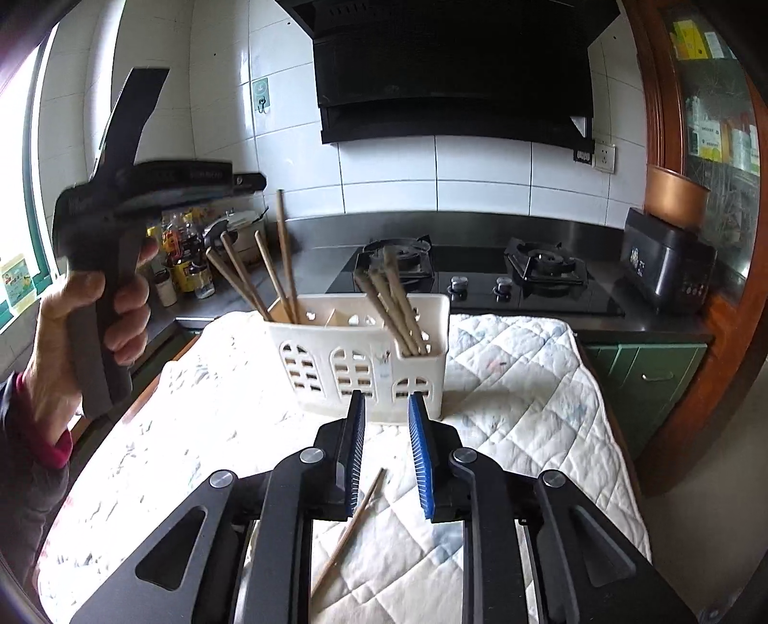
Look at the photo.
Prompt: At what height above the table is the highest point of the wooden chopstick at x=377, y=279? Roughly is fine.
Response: 214mm

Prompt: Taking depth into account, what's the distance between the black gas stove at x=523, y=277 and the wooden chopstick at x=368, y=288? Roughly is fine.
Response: 636mm

